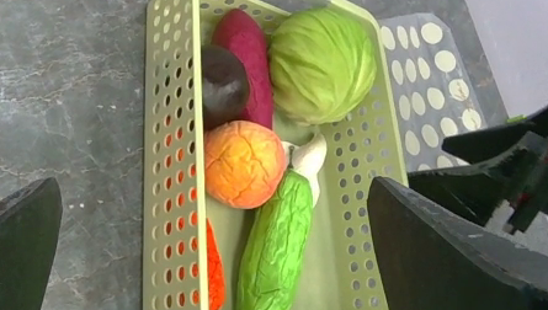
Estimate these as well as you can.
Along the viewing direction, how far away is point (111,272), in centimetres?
~34.4 centimetres
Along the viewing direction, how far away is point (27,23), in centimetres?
~34.8 centimetres
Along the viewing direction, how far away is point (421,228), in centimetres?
~11.3 centimetres
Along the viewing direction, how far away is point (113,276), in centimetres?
~34.5 centimetres
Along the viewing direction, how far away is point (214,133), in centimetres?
~38.4 centimetres
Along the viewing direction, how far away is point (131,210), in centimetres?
~36.5 centimetres
